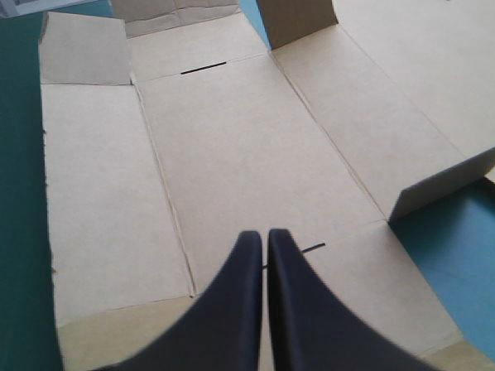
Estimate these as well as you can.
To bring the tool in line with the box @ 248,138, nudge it left.
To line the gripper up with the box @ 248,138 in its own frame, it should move 13 mm to the left and 70 mm down.
